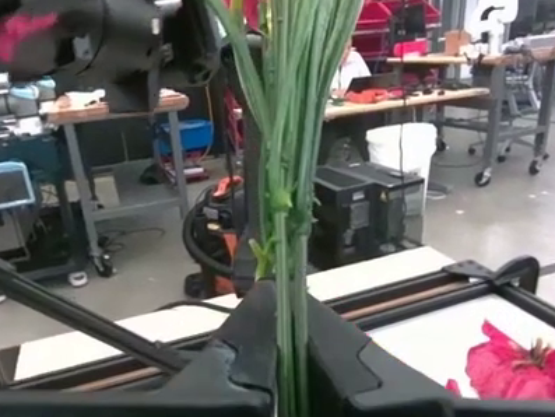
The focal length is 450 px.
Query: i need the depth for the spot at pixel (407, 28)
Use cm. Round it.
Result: ~430 cm
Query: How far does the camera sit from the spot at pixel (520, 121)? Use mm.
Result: ~3839 mm
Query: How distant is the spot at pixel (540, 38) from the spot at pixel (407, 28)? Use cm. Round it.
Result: ~115 cm
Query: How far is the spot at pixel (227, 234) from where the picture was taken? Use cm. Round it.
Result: ~206 cm
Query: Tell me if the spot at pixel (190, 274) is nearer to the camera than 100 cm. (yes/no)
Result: No
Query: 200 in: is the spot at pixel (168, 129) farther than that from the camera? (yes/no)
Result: No
